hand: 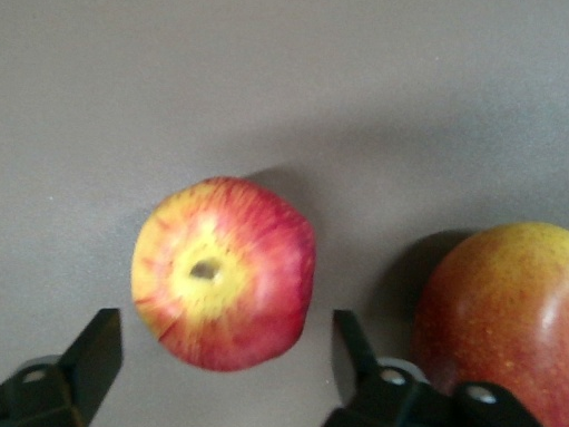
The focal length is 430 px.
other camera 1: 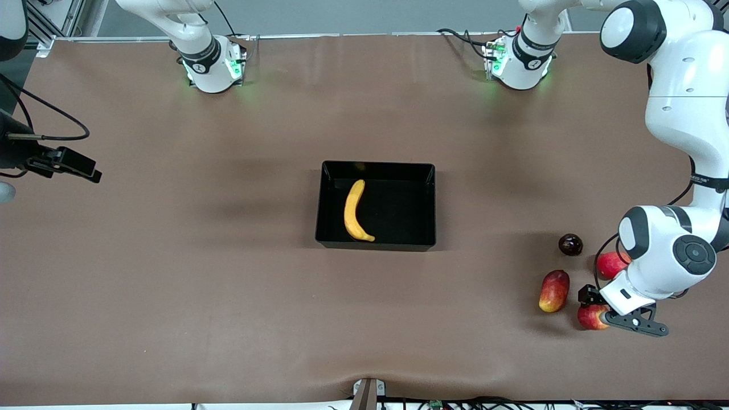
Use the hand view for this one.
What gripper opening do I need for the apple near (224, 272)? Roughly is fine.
About 0.07 m.
